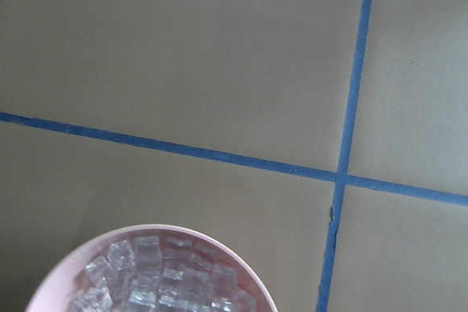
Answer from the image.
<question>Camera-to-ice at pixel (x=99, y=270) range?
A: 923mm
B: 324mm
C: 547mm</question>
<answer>B</answer>
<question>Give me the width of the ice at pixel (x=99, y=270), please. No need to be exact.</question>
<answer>20mm.</answer>
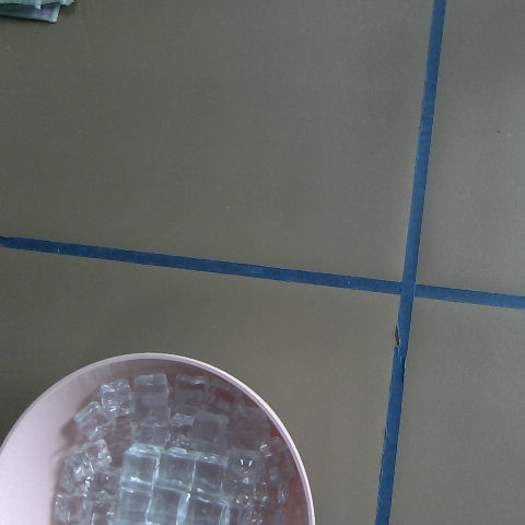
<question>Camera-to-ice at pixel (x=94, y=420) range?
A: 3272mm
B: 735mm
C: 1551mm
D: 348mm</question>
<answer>D</answer>
